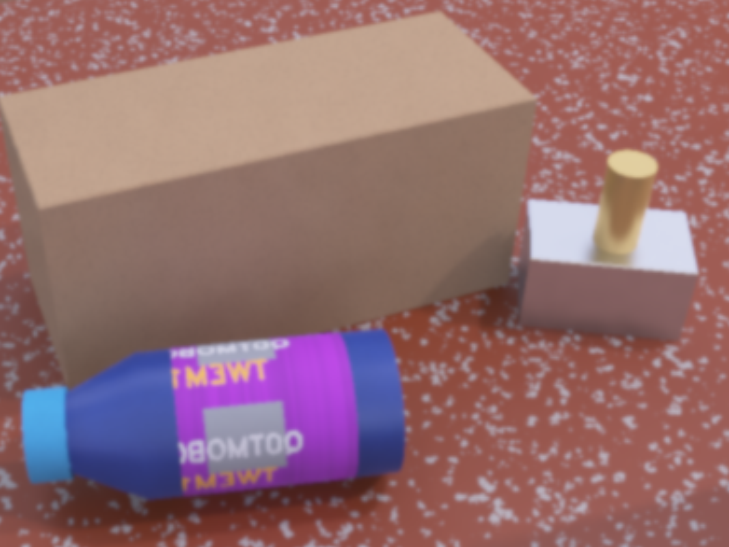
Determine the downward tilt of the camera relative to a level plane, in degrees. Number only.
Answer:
39
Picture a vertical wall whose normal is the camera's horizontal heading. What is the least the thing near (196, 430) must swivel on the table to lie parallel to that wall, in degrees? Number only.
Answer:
11
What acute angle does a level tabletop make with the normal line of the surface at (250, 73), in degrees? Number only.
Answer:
90
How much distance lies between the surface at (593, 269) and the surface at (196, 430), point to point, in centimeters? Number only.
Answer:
16.7
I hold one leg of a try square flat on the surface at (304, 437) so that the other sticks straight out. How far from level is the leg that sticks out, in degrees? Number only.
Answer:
24
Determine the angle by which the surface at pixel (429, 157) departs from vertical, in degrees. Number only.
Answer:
0
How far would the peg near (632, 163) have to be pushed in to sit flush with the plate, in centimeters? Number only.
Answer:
3.4
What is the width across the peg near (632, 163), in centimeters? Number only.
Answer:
1.7
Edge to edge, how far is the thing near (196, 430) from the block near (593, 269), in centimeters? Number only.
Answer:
7.2
